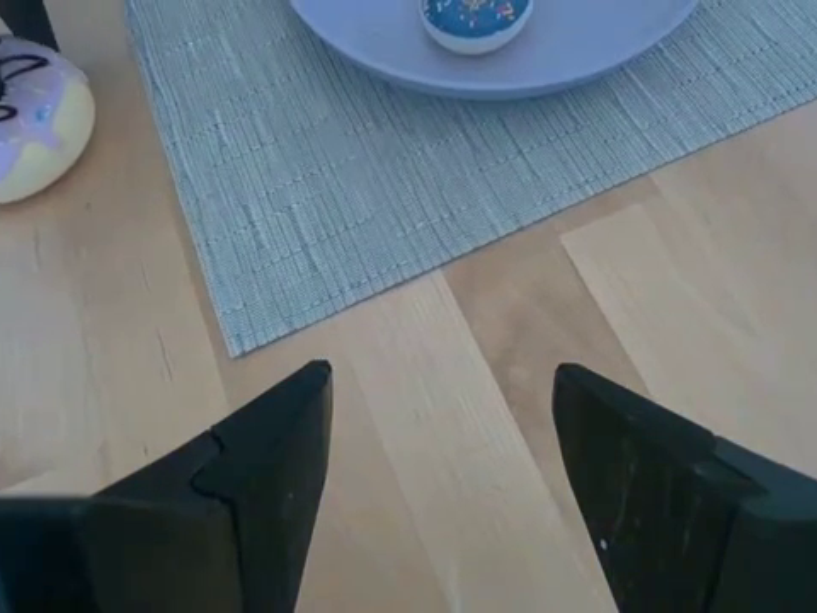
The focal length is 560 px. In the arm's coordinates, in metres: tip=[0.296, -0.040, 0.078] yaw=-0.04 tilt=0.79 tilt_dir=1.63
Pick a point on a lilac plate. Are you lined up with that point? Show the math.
Lilac plate: pixel (584, 34)
Where the gripper would land, going straight down: (450, 466)
Gap right in the picture ≈ 0.067 m
Gap up in the picture ≈ 0.185 m
Picture right, in the arm's axes = (cos(yaw), sin(yaw)) = (cos(-0.04), sin(-0.04)) = (0.999, -0.040)
Picture up, in the arm's axes = (-sin(yaw), cos(yaw)) = (0.040, 0.999)
Move = gap right × picture right + gap up × picture up = 0.067 × (0.999, -0.040) + 0.185 × (0.040, 0.999) = (0.074, 0.182) m
New position = tip + move = (0.296, -0.040) + (0.074, 0.182) = (0.370, 0.142) m
Length of the move = √(0.074² + 0.182²) = 0.196 m
Lined up (within 0.02 m)? 0.196 ≥ 0.02, so no
